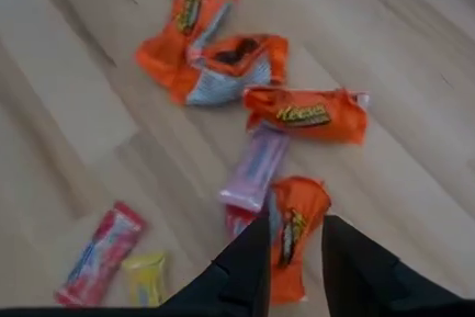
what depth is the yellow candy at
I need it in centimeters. 19.3 cm
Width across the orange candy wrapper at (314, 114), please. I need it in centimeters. 2.8 cm
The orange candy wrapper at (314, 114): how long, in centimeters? 7.1 cm
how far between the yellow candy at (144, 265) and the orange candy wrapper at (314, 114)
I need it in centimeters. 12.5 cm
